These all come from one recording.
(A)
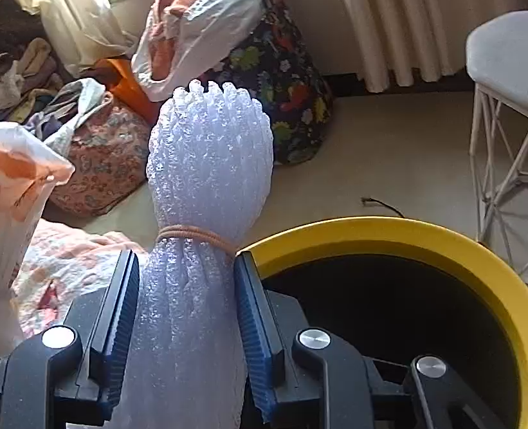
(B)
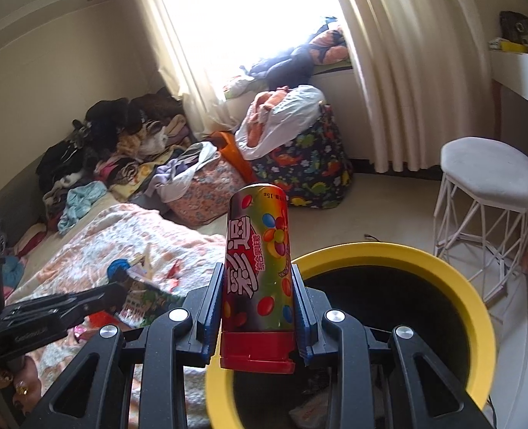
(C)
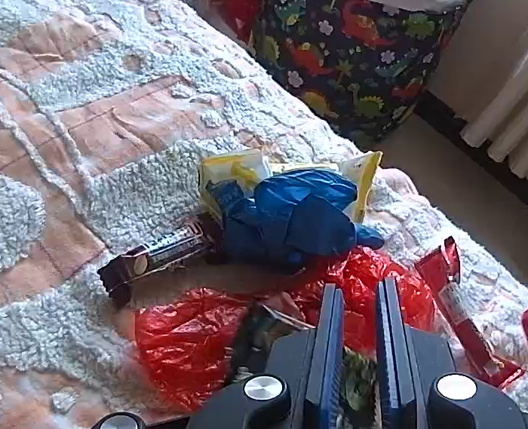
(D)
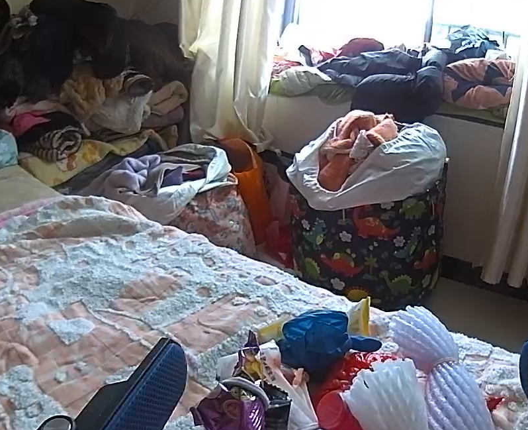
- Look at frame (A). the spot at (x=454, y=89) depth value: 117.8 centimetres
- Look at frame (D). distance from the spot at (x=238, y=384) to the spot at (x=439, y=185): 114.9 centimetres
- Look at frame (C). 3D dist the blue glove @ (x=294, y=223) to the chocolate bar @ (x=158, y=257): 6.9 centimetres
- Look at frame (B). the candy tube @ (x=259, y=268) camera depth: 9.9 centimetres
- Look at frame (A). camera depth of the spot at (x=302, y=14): 122.0 centimetres
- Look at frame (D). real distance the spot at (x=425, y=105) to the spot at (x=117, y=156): 124.0 centimetres
